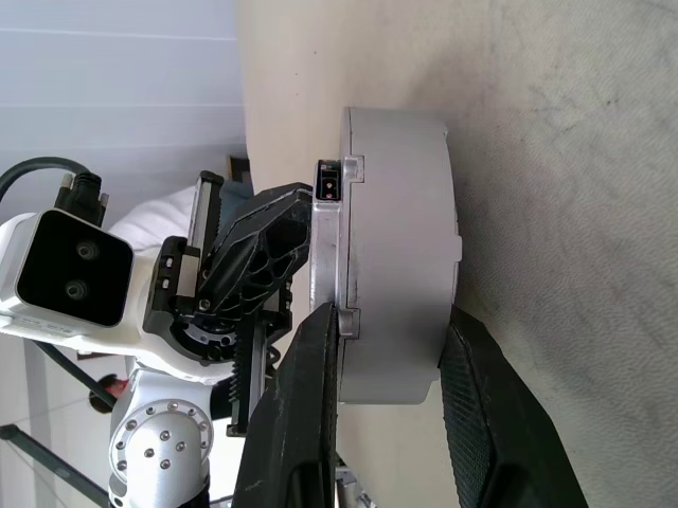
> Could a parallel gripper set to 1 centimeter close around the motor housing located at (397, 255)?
no
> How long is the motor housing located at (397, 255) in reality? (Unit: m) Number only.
0.073
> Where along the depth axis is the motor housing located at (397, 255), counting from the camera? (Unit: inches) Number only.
3.3
